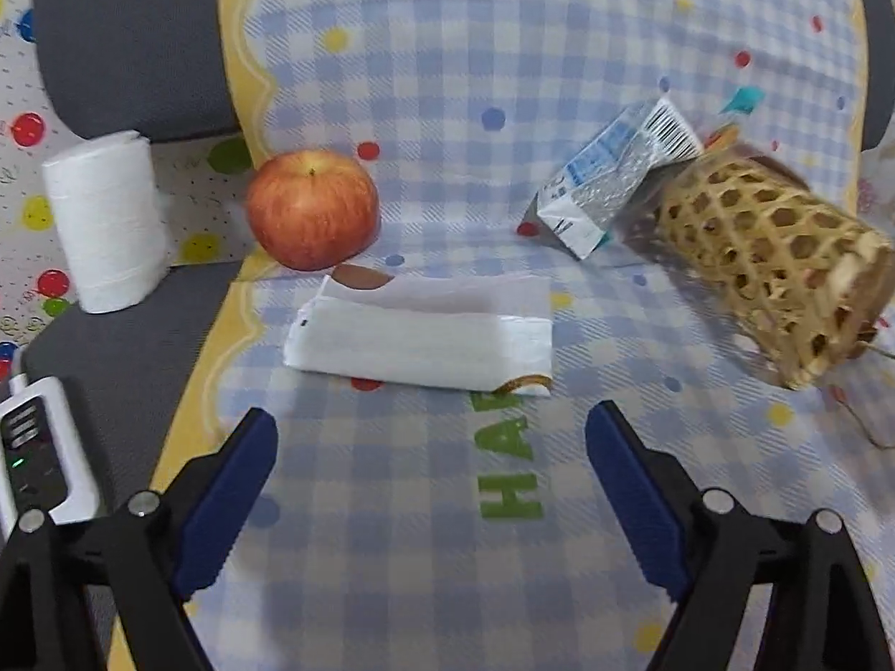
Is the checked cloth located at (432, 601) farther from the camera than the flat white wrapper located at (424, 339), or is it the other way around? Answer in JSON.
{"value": "flat white wrapper"}
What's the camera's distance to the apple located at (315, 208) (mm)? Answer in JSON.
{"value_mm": 236}
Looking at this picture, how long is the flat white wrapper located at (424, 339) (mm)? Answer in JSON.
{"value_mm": 131}
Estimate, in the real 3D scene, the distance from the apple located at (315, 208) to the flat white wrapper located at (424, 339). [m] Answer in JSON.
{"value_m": 0.095}
